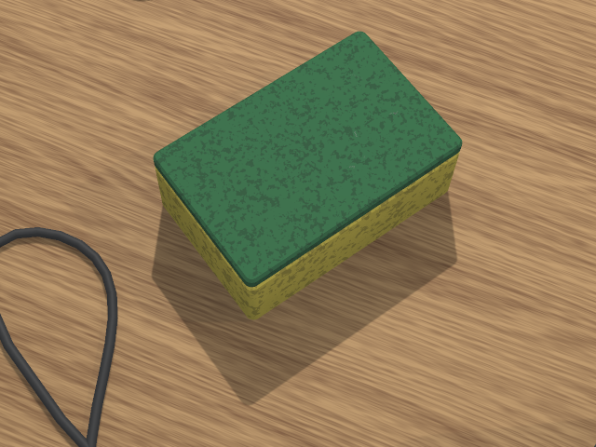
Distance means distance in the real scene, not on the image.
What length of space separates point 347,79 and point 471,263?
0.089 meters

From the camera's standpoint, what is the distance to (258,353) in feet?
1.403

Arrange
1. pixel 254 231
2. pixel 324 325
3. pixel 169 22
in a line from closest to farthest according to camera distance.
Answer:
pixel 254 231, pixel 324 325, pixel 169 22

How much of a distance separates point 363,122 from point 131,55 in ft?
0.396

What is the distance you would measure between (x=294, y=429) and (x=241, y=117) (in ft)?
0.397

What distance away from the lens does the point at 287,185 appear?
1.358ft

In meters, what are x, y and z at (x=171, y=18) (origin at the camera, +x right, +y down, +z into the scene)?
(-0.057, -0.092, 0.496)

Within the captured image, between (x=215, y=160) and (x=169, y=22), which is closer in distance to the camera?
(x=215, y=160)

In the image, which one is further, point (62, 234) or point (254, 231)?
point (62, 234)

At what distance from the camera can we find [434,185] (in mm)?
440

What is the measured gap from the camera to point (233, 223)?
407 mm

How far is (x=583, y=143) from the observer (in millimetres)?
471

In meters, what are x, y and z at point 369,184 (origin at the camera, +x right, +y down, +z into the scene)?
(0.027, -0.015, 0.415)

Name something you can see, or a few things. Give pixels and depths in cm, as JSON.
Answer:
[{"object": "sponge", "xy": [306, 172], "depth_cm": 41.7}]

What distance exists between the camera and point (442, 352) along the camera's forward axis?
1.408 ft

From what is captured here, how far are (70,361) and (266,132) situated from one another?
0.116m

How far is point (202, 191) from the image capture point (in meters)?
0.412

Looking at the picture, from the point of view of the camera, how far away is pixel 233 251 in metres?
0.402
